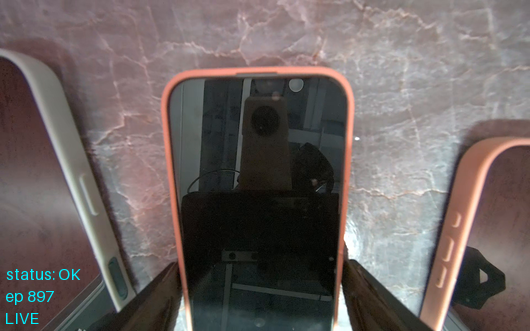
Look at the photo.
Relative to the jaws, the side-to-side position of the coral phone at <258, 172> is 0.2 centimeters to the left.
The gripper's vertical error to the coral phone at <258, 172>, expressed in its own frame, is 5.1 centimeters up.
